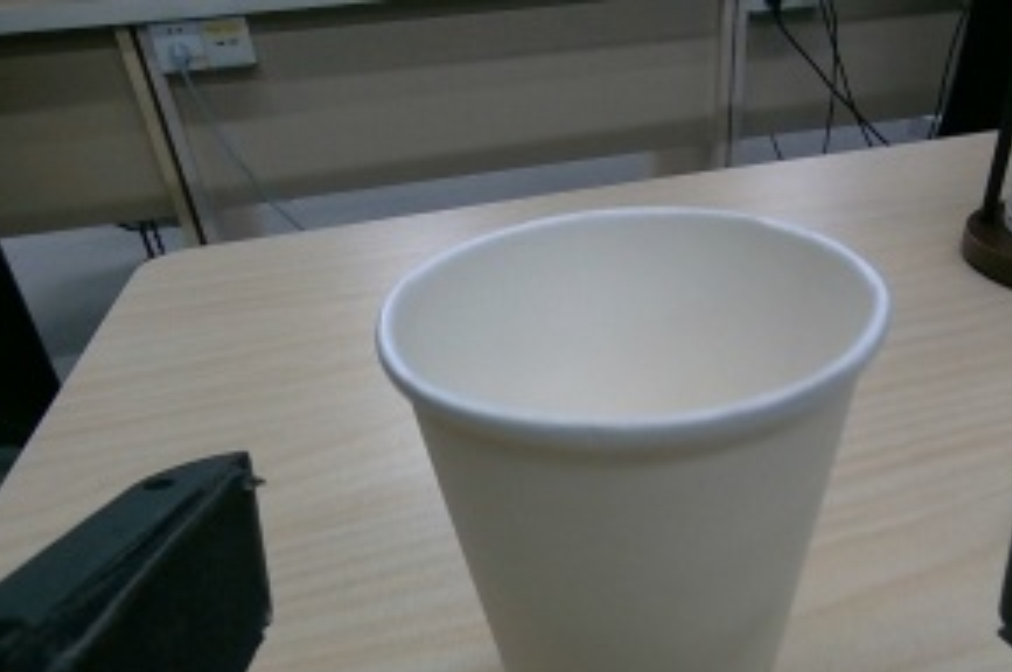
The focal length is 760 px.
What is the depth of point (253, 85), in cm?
139.8
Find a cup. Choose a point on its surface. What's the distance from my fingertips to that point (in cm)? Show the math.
Where the fingertips would meet: at (639, 470), depth ≈ 11.4 cm
Cup: at (639, 526), depth ≈ 9.8 cm
Ahead = object depth - fingertip depth = 9.8 - 11.4 = -1.6 cm
Right of the fingertips ≈ -0.1 cm
Down from the fingertips ≈ 0.6 cm
Distance = √(ahead² + right² + down²) = √((-1.6)² + (-0.1)² + 0.6²) = 1.7 cm
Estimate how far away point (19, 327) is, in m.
1.072
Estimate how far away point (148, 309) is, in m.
0.338
